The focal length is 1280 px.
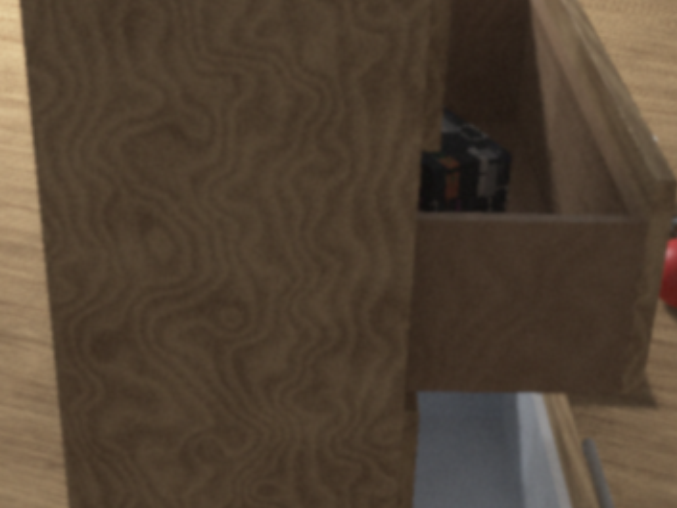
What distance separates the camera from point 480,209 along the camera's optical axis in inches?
33.54

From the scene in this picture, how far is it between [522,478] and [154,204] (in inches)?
21.94

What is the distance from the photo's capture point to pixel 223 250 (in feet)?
2.17

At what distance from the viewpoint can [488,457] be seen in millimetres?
1156

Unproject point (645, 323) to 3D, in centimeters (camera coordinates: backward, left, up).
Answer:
(-70.9, -17.0, -3.8)

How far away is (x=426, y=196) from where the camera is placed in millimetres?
831

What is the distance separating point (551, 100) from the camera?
2.974ft

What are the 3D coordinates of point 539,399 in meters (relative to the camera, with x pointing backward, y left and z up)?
(-1.050, -0.165, -0.120)

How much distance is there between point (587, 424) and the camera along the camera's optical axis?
122.6cm

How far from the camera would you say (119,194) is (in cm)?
64.3

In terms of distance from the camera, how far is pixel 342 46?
606mm

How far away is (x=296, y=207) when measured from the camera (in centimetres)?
64.9

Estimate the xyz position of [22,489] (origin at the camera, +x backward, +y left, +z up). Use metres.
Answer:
(-1.121, 0.277, -0.207)
